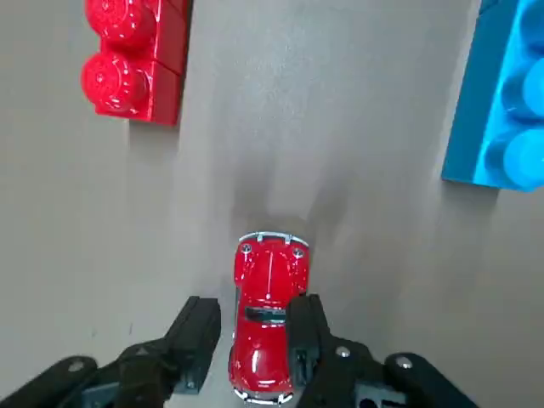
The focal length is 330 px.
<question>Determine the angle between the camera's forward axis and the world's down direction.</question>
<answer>Approx. 9°.</answer>
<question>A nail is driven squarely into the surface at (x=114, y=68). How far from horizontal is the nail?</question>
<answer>Approx. 73°.</answer>
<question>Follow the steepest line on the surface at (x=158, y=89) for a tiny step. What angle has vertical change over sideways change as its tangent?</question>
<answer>Approx. 88°.</answer>
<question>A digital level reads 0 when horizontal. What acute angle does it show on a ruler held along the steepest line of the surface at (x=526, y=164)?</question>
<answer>Approx. 8°.</answer>
